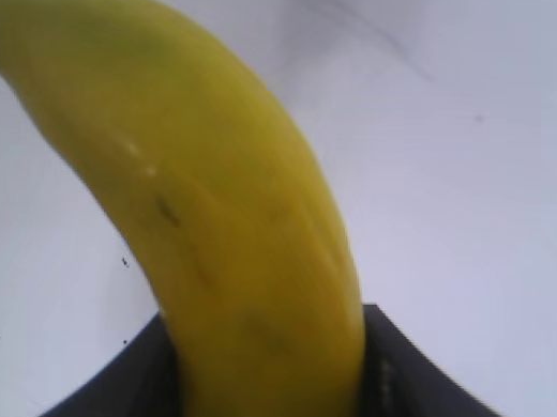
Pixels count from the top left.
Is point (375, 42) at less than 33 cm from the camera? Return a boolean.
true
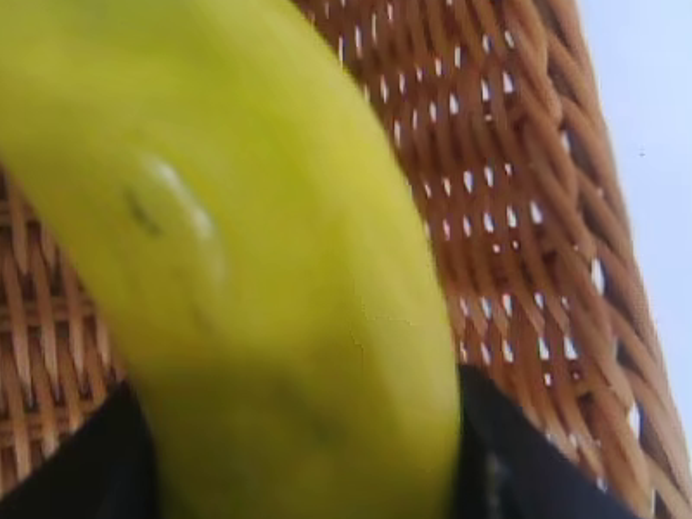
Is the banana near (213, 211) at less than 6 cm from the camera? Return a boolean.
false
